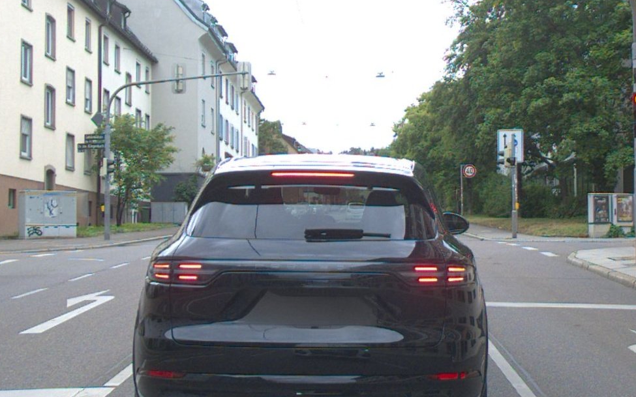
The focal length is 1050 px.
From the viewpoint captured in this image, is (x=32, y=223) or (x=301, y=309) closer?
(x=301, y=309)

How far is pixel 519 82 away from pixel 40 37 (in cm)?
2016

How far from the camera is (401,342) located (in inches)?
208

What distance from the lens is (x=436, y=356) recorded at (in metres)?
5.30

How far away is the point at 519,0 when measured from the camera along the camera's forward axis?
138 feet

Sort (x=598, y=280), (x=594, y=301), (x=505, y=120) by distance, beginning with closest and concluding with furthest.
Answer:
1. (x=594, y=301)
2. (x=598, y=280)
3. (x=505, y=120)

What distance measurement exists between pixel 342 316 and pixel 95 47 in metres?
51.1

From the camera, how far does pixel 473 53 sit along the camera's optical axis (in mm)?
50576

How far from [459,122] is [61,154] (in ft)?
66.7

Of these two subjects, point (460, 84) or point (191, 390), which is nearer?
point (191, 390)

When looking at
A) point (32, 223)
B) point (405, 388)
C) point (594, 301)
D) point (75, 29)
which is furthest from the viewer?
point (75, 29)

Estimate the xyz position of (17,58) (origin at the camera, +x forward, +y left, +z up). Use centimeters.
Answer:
(4203, 1172, 525)

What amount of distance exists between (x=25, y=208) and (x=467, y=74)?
78.8ft

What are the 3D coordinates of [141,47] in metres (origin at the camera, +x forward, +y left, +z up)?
(69.02, 11.41, 9.32)

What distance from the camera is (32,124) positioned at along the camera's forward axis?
43.9 metres

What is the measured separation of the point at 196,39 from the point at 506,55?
3022cm

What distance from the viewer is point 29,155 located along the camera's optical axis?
144 ft

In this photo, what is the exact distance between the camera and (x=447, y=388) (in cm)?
536

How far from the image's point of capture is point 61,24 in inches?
1895

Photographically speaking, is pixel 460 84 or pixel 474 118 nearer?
pixel 474 118

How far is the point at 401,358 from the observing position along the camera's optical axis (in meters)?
5.31

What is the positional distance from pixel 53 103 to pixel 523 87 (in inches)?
808

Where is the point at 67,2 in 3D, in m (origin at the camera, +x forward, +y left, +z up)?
(49.24, 11.48, 8.58)
